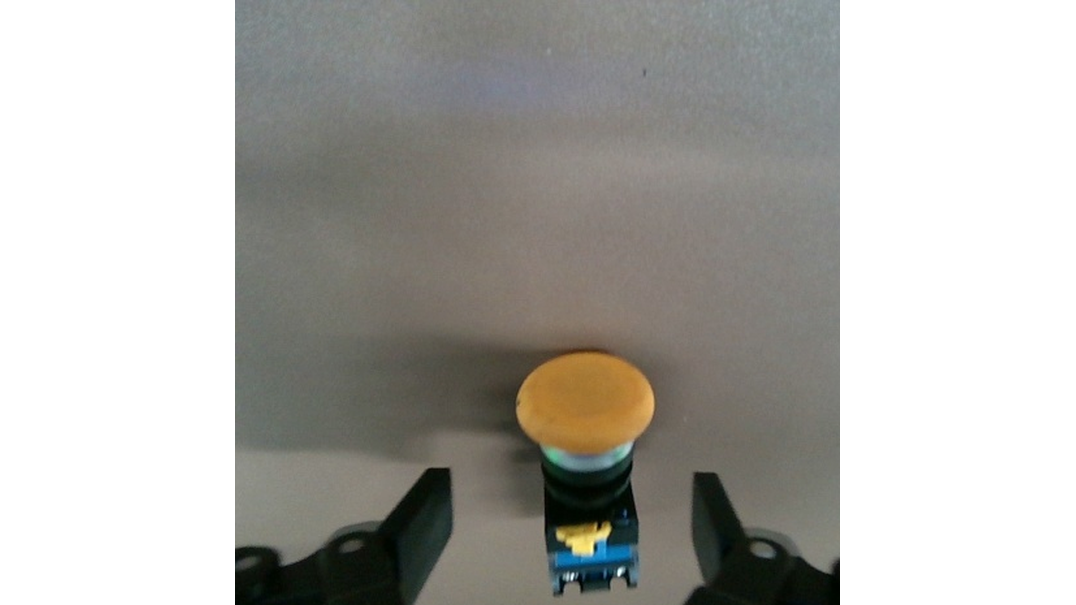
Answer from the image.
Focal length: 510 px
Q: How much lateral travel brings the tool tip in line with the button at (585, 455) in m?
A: 0.005 meters right
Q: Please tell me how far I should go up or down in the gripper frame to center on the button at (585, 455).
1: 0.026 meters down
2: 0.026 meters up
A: 2: 0.026 meters up
